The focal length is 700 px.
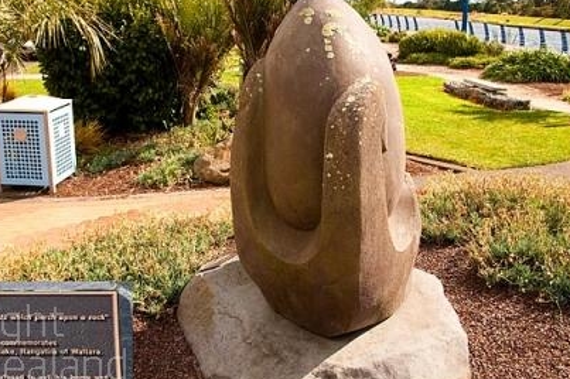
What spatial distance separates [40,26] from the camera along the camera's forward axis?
1105cm

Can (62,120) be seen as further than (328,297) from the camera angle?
Yes

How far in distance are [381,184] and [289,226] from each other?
73 centimetres

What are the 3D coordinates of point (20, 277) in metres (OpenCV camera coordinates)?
(-2.19, 0.73, 5.84)

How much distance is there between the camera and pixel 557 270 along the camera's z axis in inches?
222

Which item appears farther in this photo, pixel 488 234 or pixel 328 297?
pixel 488 234

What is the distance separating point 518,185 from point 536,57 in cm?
1637

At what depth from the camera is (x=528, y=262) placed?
601cm

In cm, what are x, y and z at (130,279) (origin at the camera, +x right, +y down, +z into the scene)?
(-125, 73, 571)

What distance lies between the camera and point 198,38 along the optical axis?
1226 centimetres

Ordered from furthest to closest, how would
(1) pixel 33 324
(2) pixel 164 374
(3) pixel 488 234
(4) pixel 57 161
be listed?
(4) pixel 57 161 → (3) pixel 488 234 → (2) pixel 164 374 → (1) pixel 33 324

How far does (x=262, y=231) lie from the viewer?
4.49 metres

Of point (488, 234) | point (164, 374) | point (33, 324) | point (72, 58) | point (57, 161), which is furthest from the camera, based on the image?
point (72, 58)

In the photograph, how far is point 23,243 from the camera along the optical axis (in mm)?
7641

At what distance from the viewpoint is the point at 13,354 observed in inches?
149

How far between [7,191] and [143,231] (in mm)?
4028

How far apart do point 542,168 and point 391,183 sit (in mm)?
7353

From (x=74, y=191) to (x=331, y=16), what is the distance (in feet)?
22.1

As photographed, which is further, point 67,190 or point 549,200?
point 67,190

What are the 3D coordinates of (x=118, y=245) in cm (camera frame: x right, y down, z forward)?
(-153, 51, 644)

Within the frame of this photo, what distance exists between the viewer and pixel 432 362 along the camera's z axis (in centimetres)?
440

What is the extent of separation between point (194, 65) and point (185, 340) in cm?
832

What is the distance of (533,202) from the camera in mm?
7349
